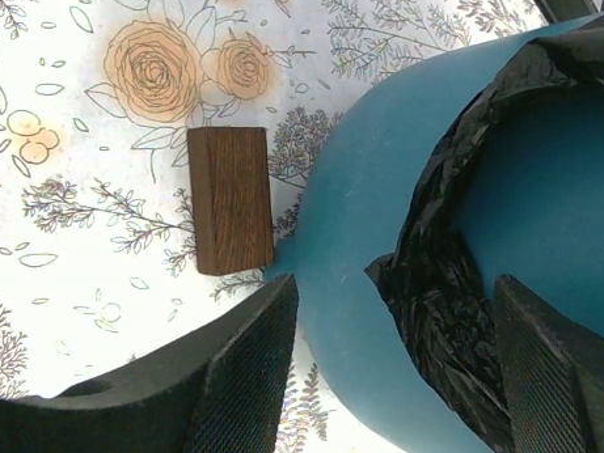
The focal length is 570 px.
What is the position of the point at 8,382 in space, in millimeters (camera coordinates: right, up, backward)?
(-93, -50, -202)

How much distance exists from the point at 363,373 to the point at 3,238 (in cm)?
12.8

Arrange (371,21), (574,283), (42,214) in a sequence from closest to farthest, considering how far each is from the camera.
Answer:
(574,283), (42,214), (371,21)

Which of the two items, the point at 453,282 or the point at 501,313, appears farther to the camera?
the point at 453,282

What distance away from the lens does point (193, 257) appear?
0.243m

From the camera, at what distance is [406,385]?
186mm

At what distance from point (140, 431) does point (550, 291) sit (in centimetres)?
9.9

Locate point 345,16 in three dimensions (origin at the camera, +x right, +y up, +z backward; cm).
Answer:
(2.3, 11.1, -29.3)

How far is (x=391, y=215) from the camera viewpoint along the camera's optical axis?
0.185 m

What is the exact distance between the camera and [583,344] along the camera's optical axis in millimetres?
89

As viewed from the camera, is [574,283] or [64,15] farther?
[64,15]

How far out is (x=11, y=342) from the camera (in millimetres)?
203

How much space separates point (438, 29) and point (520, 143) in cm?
23.7

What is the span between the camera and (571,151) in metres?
0.126

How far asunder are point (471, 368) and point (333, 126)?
17.3 centimetres

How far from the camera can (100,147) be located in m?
0.217

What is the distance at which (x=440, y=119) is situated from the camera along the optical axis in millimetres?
177
